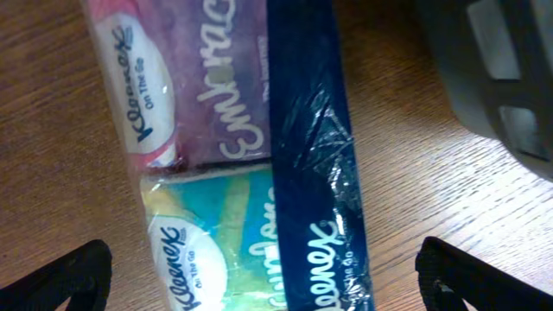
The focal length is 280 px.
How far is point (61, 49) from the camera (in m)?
0.126
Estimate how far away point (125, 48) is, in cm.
7.3
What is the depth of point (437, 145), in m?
0.147
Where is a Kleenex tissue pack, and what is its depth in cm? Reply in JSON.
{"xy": [221, 68], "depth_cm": 7.3}
